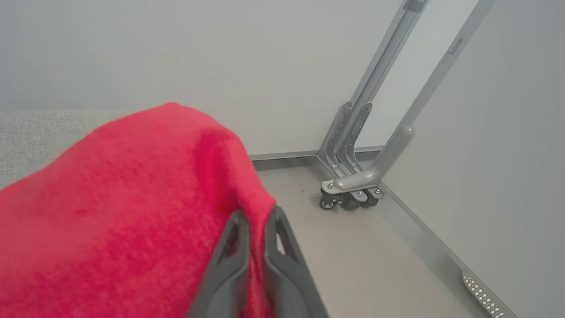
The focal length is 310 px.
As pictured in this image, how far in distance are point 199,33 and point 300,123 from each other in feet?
1.038

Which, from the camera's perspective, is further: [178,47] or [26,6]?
[178,47]

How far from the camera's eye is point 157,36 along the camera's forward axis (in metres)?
0.485

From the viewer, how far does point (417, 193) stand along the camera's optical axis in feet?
2.285

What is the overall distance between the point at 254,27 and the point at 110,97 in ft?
0.891

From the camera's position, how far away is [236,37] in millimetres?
546

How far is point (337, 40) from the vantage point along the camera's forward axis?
64.5cm

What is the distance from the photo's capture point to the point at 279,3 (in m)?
0.543

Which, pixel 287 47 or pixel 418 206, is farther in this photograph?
pixel 418 206

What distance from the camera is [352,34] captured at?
0.654m

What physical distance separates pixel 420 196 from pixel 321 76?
13.22 inches

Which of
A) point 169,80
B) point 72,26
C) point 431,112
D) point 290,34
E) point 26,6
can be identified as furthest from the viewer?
point 431,112

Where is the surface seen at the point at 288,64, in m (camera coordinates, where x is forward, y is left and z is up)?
(0.628, -0.010, 0.184)

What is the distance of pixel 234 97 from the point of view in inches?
24.38

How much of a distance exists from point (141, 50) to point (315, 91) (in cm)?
36.7

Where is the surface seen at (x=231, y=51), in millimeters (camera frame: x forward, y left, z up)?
(558, 92, 188)

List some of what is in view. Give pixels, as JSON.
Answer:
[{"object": "red garment", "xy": [71, 240]}, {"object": "wheeled metal stand", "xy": [353, 190]}]

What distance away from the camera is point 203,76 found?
0.561 metres
